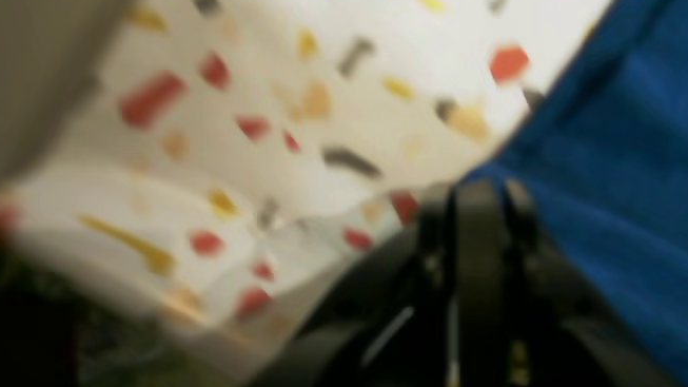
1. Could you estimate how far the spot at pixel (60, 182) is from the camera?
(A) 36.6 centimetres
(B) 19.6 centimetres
(B)
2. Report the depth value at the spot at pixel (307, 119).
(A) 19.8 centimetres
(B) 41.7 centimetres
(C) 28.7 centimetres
(A)
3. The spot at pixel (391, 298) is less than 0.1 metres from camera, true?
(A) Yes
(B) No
(A)
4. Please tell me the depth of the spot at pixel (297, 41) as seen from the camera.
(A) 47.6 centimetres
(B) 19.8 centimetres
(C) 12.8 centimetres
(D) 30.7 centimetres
(B)
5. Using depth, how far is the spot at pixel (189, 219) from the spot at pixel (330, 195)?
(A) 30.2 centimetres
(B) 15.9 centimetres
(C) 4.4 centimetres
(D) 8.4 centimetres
(C)
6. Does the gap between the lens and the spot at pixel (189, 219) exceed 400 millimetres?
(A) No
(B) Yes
(A)
